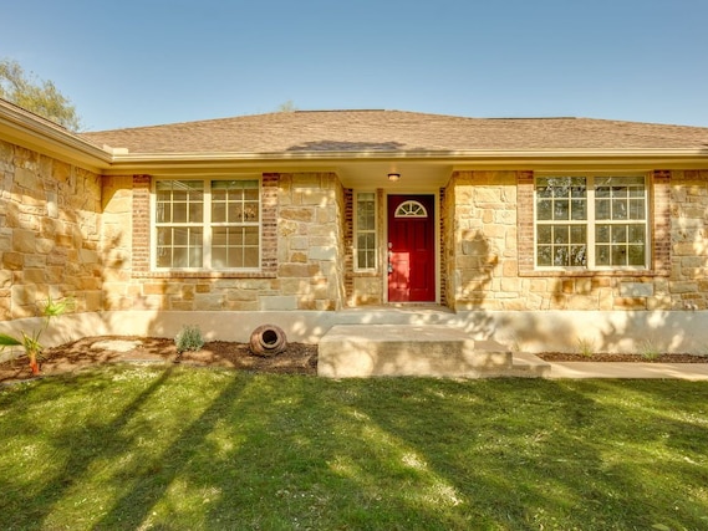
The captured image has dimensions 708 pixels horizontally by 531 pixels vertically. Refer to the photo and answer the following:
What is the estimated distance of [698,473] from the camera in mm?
2525

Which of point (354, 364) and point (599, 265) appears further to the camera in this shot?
point (599, 265)

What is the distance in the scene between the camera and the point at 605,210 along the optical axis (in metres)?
6.57

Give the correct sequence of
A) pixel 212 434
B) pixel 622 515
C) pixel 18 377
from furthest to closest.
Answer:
pixel 18 377 → pixel 212 434 → pixel 622 515

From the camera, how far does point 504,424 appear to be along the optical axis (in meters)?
3.35

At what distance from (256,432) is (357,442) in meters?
0.85

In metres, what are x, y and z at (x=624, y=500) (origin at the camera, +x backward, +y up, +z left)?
(-2.23, -1.39, -1.60)

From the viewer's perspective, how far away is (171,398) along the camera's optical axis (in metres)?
3.93

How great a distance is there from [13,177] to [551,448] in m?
6.99

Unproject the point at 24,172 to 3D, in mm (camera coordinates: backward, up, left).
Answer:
(-5384, 1285, 4531)

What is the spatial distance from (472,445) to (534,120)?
8.89 metres

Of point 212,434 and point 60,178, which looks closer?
point 212,434

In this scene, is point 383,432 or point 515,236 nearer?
point 383,432

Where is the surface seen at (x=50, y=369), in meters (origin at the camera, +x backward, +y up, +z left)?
(-4.91, -1.31, 3.81)

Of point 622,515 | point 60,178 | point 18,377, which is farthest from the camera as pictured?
point 60,178

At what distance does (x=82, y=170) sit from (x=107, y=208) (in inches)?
28.0

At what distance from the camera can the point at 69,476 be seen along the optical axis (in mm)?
2589

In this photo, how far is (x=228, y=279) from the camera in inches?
265

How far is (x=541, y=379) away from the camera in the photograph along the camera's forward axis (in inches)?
185

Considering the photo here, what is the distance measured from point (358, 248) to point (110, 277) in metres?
4.65

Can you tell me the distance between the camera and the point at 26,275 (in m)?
5.40

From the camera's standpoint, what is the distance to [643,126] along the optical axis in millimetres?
8464

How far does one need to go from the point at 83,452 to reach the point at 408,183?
6607 millimetres
